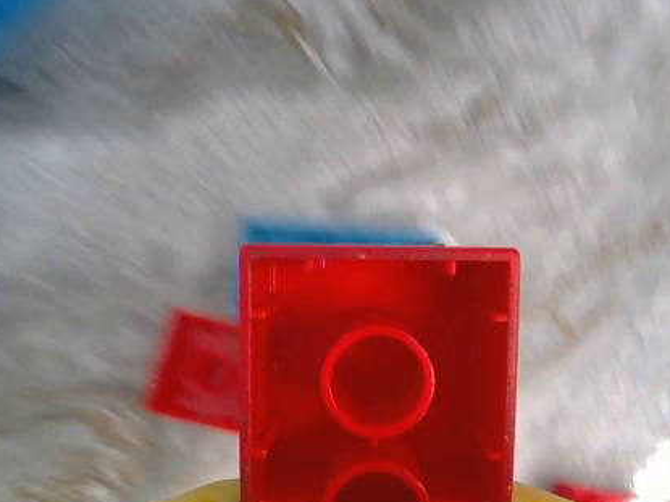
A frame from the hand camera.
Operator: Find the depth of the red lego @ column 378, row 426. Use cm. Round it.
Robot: 7
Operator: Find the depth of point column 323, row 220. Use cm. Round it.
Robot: 23
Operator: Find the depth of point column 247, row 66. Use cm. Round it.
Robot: 24
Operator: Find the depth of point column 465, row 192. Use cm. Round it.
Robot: 23
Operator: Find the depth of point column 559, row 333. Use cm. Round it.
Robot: 22
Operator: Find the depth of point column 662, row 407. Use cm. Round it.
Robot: 21
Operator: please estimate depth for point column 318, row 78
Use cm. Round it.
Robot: 24
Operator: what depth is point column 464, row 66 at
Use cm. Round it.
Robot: 24
